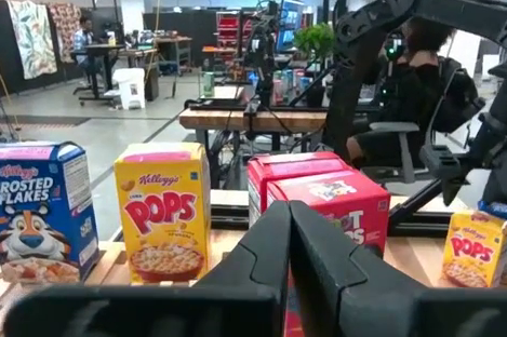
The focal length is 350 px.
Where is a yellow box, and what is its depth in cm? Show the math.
Position in the image: (162, 169)
Opposite edges: (120, 214), (209, 209)
Size in pixels = √((209 - 120)² + (214 - 209)²) = 89 px
True size ≈ 7.7 cm
Distance = focal length × true size / size in pixels = 350 × 7.7 / 89 = 30.3 cm
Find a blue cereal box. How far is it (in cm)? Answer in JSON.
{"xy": [32, 174], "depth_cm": 28.9}
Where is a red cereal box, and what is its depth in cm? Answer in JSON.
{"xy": [339, 192], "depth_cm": 22.4}
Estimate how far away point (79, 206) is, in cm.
31.3
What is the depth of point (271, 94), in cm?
186.3
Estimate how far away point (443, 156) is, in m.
0.478
